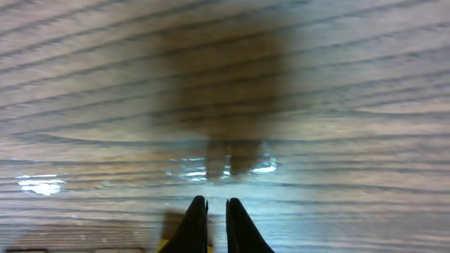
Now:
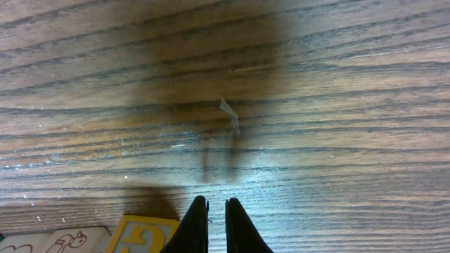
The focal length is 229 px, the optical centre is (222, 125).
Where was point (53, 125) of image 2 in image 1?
[108, 155]
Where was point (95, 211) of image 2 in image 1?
[135, 233]
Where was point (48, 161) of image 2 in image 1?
[99, 186]
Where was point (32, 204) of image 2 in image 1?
[79, 223]
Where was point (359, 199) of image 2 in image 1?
[390, 236]
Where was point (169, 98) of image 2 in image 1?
[214, 135]
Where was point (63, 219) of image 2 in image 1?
[104, 239]
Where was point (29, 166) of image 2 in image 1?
[83, 189]
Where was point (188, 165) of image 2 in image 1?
[226, 196]
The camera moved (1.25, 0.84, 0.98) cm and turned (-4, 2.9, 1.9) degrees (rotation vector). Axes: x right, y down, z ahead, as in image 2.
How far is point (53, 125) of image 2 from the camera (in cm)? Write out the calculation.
Same point in image 1: (108, 155)
Lens distortion: small
With the camera's turn undone = (108, 155) rotated by (4, -2.9, -1.9) degrees = (95, 143)
Shift in x = 95 - 53 = 42 px
Pixels from centre = 95 - 222 = -127 px
Depth = (focal length * move right - pixels from centre * move ahead) / shift = (229 * 1.25 - (-127) * 0.98) / 42 = (286.25 - (-124.46)) / 42 = 410.71 / 42 = 9.8 cm
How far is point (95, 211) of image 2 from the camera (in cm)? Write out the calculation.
Same point in image 1: (135, 233)
Lens distortion: small
With the camera's turn undone = (135, 233) rotated by (4, -2.9, -1.9) degrees = (128, 219)
Shift in x = 128 - 95 = 33 px
Pixels from centre = 128 - 222 = -94 px
Depth = (focal length * move right - pixels from centre * move ahead) / shift = (229 * 1.25 - (-94) * 0.98) / 33 = (286.25 - (-92.12)) / 33 = 378.37 / 33 = 11.5 cm
